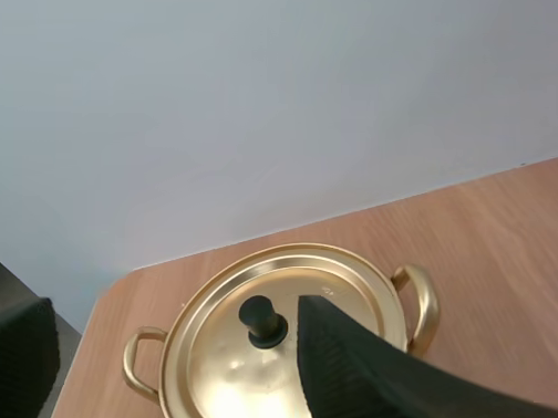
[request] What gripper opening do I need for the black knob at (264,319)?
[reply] 22 mm
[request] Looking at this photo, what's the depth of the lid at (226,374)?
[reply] 280 mm
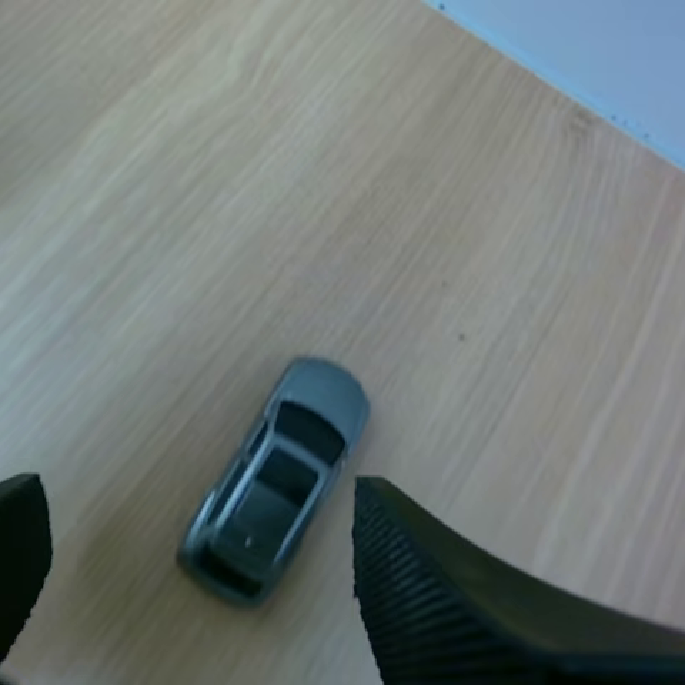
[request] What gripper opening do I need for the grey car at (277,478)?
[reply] 24 mm
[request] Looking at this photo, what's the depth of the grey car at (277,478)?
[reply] 134 mm
